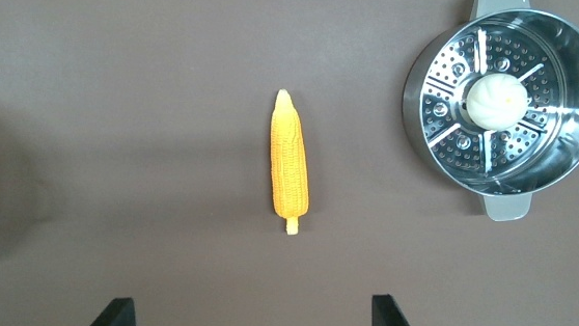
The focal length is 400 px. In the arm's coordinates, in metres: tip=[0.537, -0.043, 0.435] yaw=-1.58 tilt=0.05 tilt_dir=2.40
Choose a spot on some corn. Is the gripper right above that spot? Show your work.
Corn: at (286, 144)
Spot straight below the gripper: (280, 156)
Gap right in the picture ≈ 0.009 m
Gap up in the picture ≈ 0.016 m
Picture right, in the arm's axes = (cos(yaw), sin(yaw)) = (cos(-1.58), sin(-1.58)) = (-0.009, -1.000)
Picture up, in the arm's axes = (-sin(yaw), cos(yaw)) = (1.000, -0.009)
Move = gap right × picture right + gap up × picture up = 0.009 × (-0.009, -1.000) + 0.016 × (1.000, -0.009) = (0.016, -0.009) m
New position = tip + move = (0.537, -0.043) + (0.016, -0.009) = (0.553, -0.052) m
Length of the move = √(0.016² + (-0.009)²) = 0.018 m
Lined up (within 0.02 m)? 0.018 < 0.02, so yes
